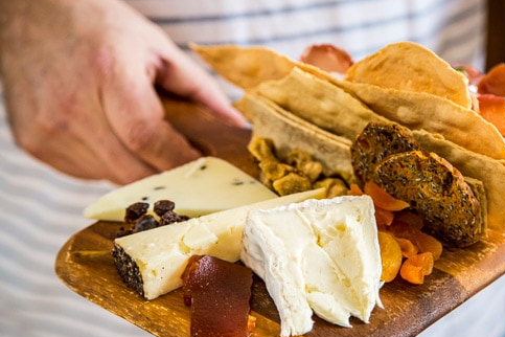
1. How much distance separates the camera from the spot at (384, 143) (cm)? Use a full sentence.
From the look of it, the spot at (384, 143) is 64 centimeters from the camera.
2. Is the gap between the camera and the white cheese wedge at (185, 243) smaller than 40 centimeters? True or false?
False.
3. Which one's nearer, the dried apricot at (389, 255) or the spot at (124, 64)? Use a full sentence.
In the comparison between the dried apricot at (389, 255) and the spot at (124, 64), the closer to the camera is the dried apricot at (389, 255).
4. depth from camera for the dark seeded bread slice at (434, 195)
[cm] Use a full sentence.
From the viewpoint of this photo, the dark seeded bread slice at (434, 195) is 62 centimeters away.
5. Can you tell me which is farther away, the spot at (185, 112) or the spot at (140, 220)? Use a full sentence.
Measured from the camera, the farther of the spot at (185, 112) and the spot at (140, 220) is the spot at (185, 112).
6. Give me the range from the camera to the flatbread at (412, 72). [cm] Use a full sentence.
Along the camera's viewing axis, the flatbread at (412, 72) is 66 centimeters out.
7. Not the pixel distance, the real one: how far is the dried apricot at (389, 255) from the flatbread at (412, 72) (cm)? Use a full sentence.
As the crow flies, the dried apricot at (389, 255) to the flatbread at (412, 72) is 11 centimeters.
